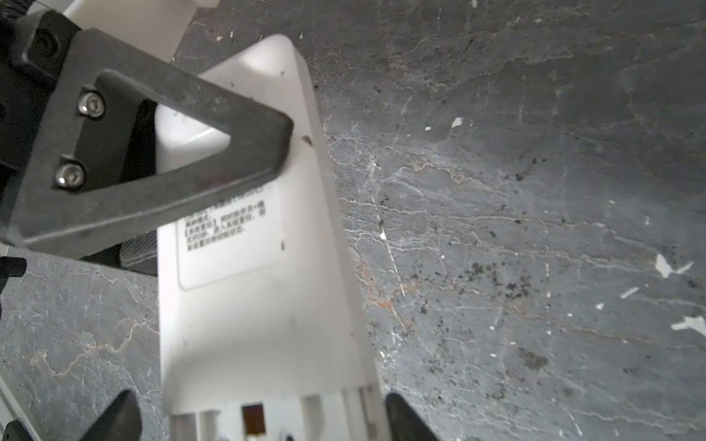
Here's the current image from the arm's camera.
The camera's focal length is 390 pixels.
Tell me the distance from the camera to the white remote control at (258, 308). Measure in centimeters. 8.8
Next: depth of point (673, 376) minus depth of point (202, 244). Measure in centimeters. 12.1
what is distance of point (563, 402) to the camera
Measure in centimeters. 22.8
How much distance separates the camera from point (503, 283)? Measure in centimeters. 23.9
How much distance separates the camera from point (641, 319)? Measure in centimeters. 22.0
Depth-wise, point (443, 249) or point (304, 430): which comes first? point (304, 430)
